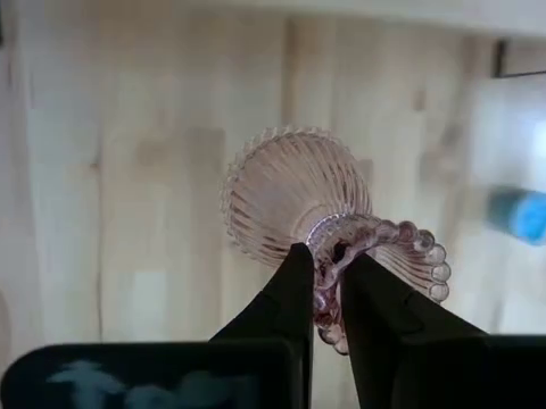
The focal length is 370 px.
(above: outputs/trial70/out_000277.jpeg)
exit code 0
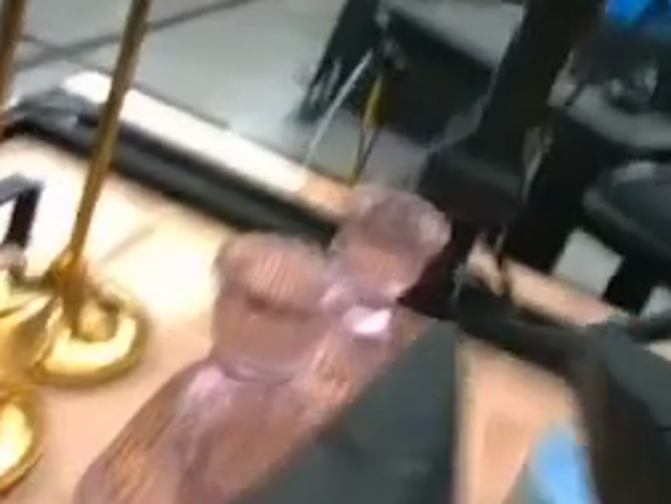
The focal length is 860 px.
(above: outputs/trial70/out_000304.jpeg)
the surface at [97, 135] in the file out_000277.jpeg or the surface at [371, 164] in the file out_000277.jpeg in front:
The surface at [97, 135] in the file out_000277.jpeg.
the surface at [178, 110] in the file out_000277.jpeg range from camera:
0.28 m.
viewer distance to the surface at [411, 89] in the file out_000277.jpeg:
0.31 m.
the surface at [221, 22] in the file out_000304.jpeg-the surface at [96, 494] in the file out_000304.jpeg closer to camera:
The surface at [96, 494] in the file out_000304.jpeg.
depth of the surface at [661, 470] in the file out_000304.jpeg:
0.08 m.
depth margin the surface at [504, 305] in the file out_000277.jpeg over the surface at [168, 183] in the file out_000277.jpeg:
0.10 m.
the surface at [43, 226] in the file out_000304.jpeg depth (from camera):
0.60 m.
